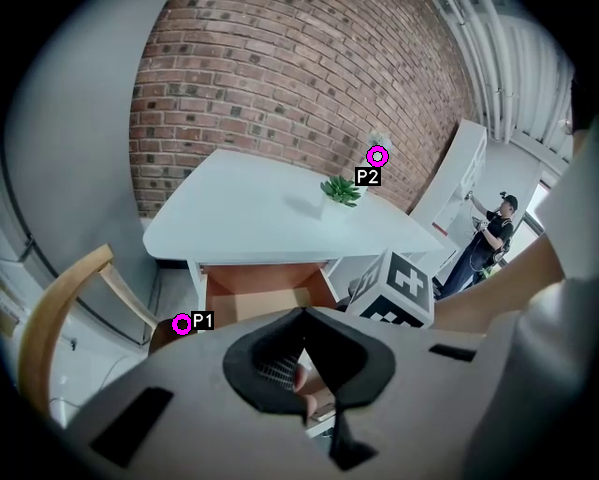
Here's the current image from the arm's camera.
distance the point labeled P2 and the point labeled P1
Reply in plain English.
Roughly 37.9 inches.
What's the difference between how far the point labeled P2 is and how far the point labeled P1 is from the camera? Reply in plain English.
Looks like 12.2 inches.
